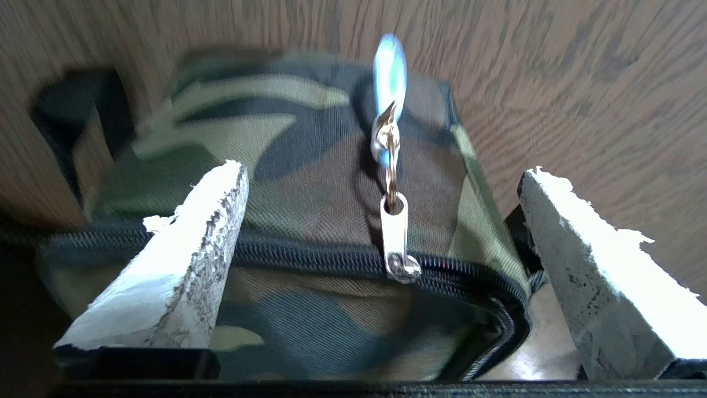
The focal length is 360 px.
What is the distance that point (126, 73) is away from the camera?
10.21 inches

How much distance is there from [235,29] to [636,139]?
12.47 inches

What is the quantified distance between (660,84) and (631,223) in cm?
15.6

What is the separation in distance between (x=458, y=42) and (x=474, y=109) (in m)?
0.054

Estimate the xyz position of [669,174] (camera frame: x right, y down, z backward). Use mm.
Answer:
(275, -22, -305)

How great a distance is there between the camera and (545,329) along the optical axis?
1.667ft

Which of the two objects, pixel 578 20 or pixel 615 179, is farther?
pixel 615 179

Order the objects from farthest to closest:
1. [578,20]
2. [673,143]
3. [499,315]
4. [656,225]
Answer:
[656,225] > [673,143] > [578,20] > [499,315]

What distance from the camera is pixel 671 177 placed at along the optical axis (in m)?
0.307

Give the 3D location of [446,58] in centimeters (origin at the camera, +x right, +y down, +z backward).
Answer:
(6.4, -9.7, -24.3)

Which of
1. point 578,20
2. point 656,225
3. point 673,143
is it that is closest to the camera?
point 578,20

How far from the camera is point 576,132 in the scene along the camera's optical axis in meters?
0.279

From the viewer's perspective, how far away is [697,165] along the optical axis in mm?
297

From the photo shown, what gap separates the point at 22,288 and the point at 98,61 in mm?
278

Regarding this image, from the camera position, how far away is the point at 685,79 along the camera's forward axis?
0.245 metres

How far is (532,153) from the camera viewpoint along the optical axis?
29.4 centimetres

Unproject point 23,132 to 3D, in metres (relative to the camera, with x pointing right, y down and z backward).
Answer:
(-0.281, -0.057, -0.299)

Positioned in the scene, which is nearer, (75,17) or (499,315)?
(499,315)

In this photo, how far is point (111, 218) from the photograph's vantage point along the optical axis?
4.84 inches

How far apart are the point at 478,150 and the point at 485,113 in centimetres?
3.4

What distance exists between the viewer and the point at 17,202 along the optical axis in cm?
34.8

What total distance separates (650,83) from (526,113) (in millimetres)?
84

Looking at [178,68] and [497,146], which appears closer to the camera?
[178,68]
